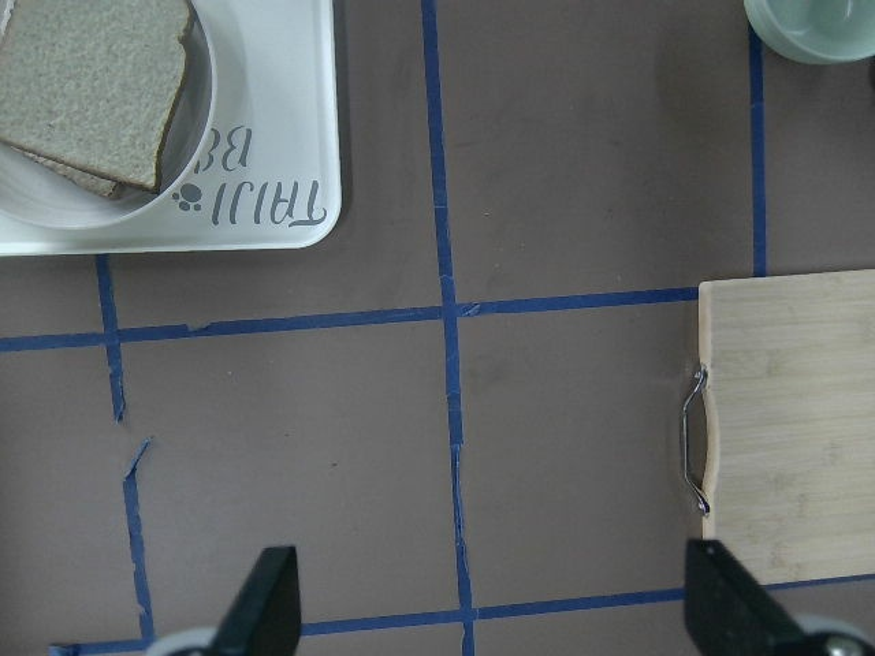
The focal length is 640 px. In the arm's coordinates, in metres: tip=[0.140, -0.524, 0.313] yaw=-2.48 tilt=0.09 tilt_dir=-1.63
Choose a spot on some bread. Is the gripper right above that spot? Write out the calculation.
Bread: at (92, 69)
Spot straight below the gripper: (434, 386)
Gap right in the picture: about -0.211 m
Gap up in the picture: about 0.215 m
Picture right, in the arm's axes = (cos(yaw), sin(yaw)) = (cos(-2.48), sin(-2.48)) = (-0.789, -0.614)
Picture up, in the arm's axes = (-sin(yaw), cos(yaw)) = (0.614, -0.789)
Move = gap right * picture right + gap up * picture up = -0.211 * (-0.789, -0.614) + 0.215 * (0.614, -0.789) = (0.298, -0.040) m
Target = tip + move = (0.140, -0.524) + (0.298, -0.040) = (0.438, -0.564) m
Length of the move = sqrt(0.298^2 + (-0.040)^2) = 0.301 m
Lined up (within 0.02 m)? 0.301 >= 0.02, so no
